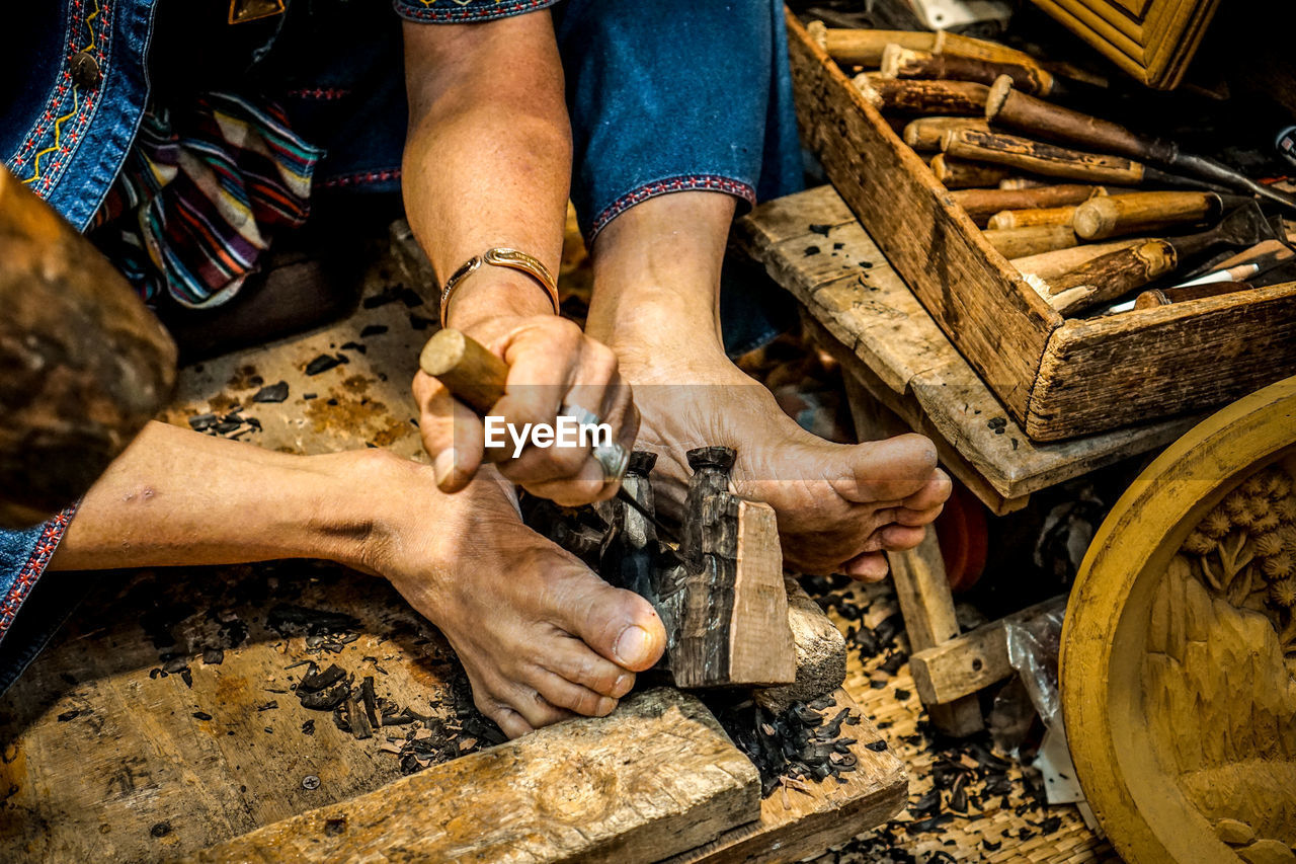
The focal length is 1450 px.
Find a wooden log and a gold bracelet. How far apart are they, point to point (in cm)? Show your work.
Wooden log: pixel (731, 585), depth: about 82.0 cm
Gold bracelet: pixel (502, 262), depth: about 86.3 cm
Difference in the image plane: about 23.1 cm
Depth difference = 86.3 - 82.0 = 4.3 cm
Total distance = sqrt(difference in the image plane^2 + depth difference^2) = sqrt(23.1^2 + 4.3^2) = 23.5 cm
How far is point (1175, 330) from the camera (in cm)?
90.9
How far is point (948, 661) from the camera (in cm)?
108.4
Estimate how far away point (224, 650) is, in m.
0.93
